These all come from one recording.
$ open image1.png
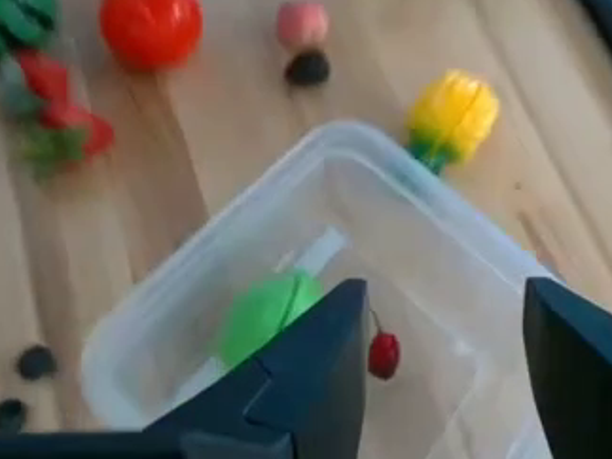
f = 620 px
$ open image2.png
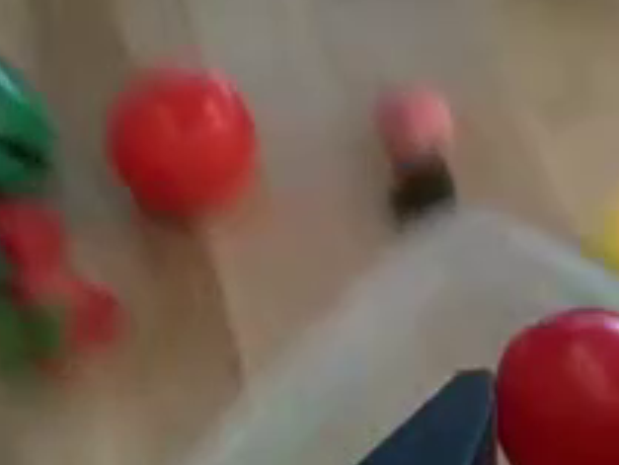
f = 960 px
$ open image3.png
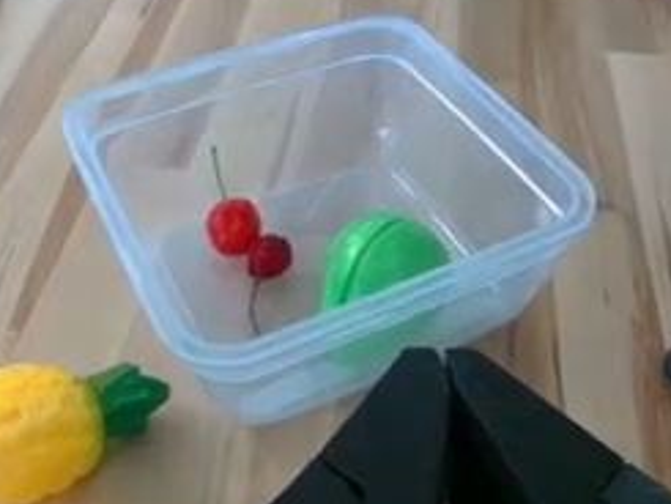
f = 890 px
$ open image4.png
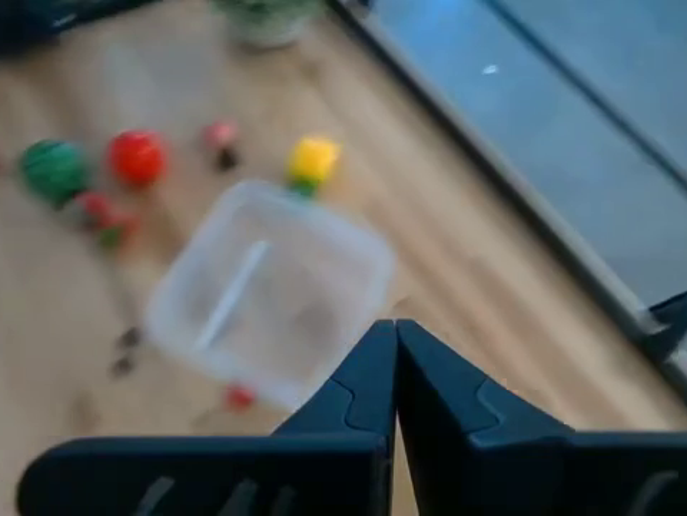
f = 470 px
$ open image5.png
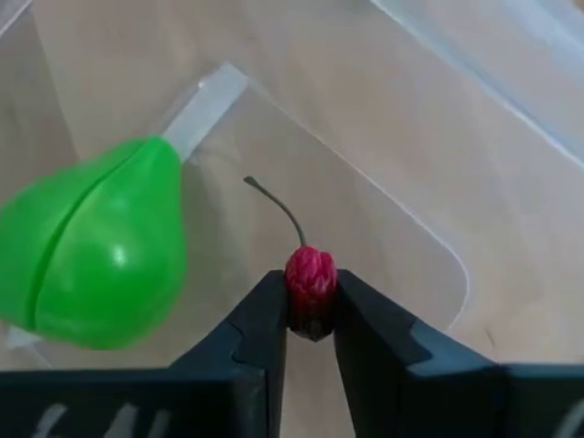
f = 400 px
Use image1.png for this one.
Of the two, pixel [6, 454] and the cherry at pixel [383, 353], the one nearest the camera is pixel [6, 454].
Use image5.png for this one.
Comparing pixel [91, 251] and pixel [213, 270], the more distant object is pixel [213, 270].
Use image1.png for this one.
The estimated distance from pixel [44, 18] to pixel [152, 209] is 11.3 centimetres.
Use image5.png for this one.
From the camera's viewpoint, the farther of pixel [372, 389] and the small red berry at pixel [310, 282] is the small red berry at pixel [310, 282].
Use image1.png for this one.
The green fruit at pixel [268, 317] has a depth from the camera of 27.9 centimetres.
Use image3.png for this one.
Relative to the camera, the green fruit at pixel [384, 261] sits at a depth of 33.9 centimetres.
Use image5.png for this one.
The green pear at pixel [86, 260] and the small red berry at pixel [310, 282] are 5.1 centimetres apart.
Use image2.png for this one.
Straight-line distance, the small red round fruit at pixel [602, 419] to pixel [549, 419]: 0.6 centimetres.
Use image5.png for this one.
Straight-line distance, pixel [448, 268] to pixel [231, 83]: 9.8 centimetres.
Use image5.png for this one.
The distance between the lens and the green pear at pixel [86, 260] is 8.2 centimetres.
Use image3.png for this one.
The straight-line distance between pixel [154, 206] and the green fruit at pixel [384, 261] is 14.0 centimetres.
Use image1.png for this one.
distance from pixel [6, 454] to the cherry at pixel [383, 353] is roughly 28.6 centimetres
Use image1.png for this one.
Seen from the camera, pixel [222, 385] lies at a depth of 7.0 centimetres.
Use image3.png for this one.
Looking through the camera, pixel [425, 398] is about 8.9 centimetres away.
